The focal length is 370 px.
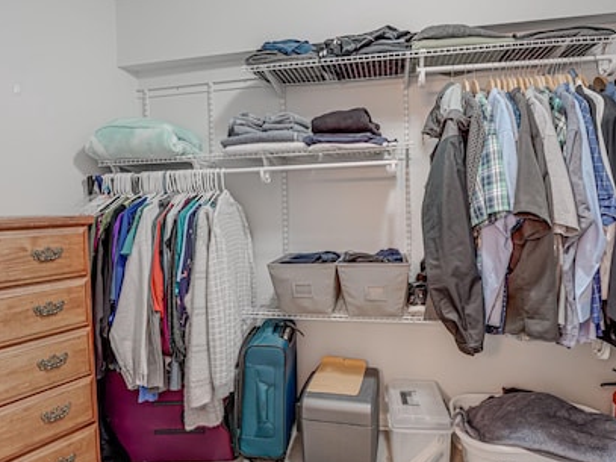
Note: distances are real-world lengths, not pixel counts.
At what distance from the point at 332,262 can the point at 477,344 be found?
658 millimetres

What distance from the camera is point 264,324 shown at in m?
1.95

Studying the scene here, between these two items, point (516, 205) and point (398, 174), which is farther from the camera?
point (398, 174)

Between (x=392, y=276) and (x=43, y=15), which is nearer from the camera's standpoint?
(x=392, y=276)

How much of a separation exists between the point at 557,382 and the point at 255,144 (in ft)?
6.06

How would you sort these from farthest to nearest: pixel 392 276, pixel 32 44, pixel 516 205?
pixel 32 44
pixel 392 276
pixel 516 205

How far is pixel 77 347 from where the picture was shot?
156cm

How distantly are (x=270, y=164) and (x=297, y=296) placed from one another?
0.74m

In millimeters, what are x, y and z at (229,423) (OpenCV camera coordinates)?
(-369, 903, 1789)

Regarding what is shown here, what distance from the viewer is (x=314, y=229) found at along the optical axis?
204cm

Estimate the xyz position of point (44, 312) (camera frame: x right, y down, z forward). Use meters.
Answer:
(-1.00, 0.31, 1.45)

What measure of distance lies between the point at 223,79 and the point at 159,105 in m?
0.45

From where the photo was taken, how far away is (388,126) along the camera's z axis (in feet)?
6.29

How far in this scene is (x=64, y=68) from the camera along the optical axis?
1.97 meters

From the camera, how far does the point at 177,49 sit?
2.07 meters

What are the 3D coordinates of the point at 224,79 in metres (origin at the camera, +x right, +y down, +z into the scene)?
(-0.47, -0.87, 2.12)

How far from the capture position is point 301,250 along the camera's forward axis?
2.07 metres

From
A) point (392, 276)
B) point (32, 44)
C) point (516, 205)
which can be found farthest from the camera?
point (32, 44)

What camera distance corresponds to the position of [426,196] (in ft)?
4.60

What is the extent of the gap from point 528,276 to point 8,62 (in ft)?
7.91

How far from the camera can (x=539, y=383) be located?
6.06 ft

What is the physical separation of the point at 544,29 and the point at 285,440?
7.42 feet
